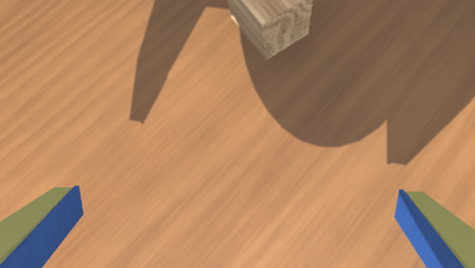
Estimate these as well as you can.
Q: What's the left-right separation from the fingertips to the block? Report lengths in inches.
A: 0.4 in to the right.
Q: Please give the three-axis offset from the jaws to the spot at pixel (89,112). Report lengths in inches.
A: 2.6 in to the left, 0.5 in up, 1.8 in forward.
Q: How far ahead of your fingertips is the block, counting only the way the gripper faces? Report lengths in inches.
A: 1.6 in.
Q: Vertically, in the gripper's view, how far is the block from the jaws' center line? Report lengths in inches.
A: 2.3 in up.
